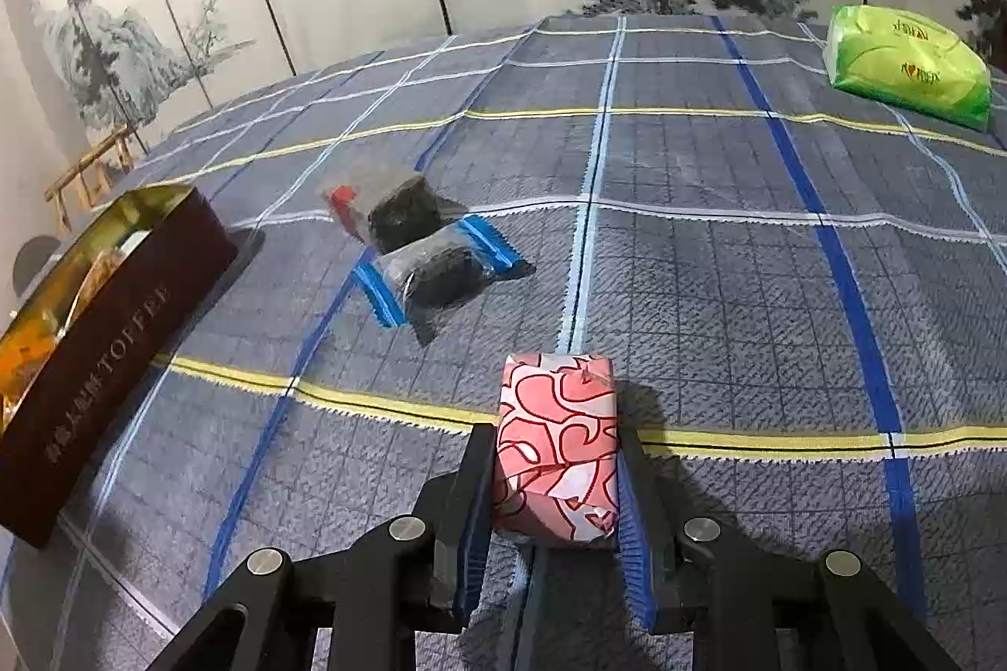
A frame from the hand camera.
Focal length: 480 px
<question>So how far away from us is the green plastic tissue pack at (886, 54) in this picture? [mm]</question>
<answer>235 mm.</answer>
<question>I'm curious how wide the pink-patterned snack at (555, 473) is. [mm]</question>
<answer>28 mm.</answer>
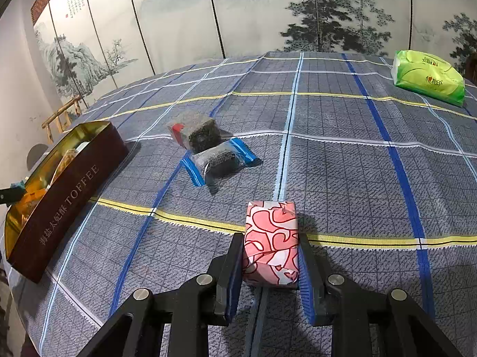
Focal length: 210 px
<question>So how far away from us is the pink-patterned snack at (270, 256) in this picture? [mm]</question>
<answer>104 mm.</answer>
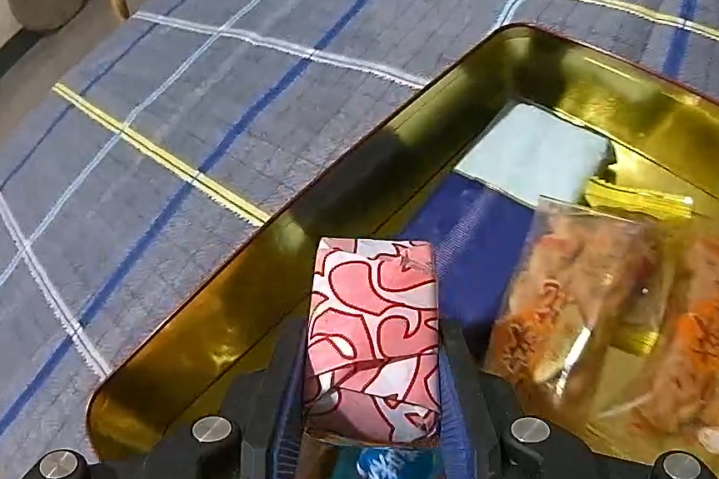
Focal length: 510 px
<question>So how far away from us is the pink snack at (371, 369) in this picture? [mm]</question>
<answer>105 mm.</answer>
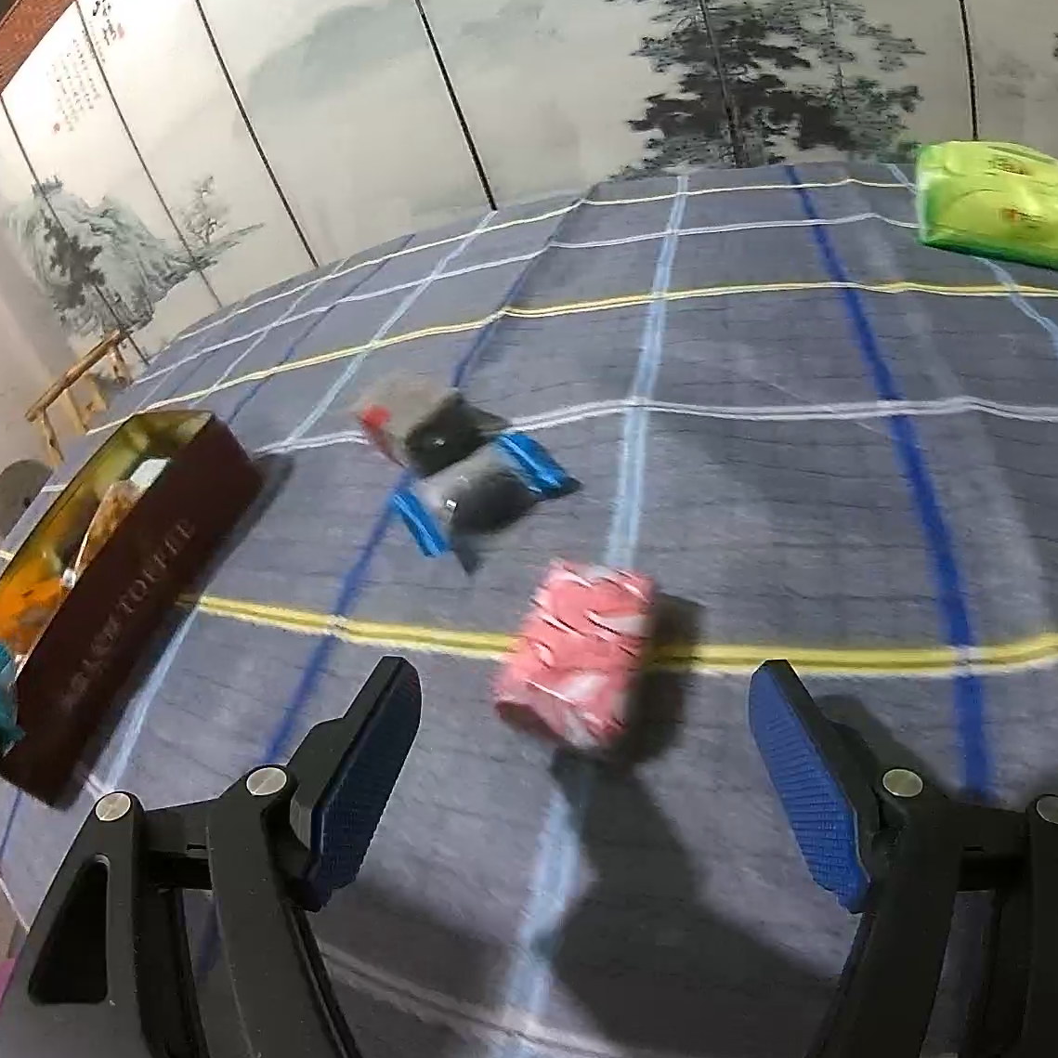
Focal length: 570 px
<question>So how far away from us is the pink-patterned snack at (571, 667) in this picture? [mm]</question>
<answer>134 mm.</answer>
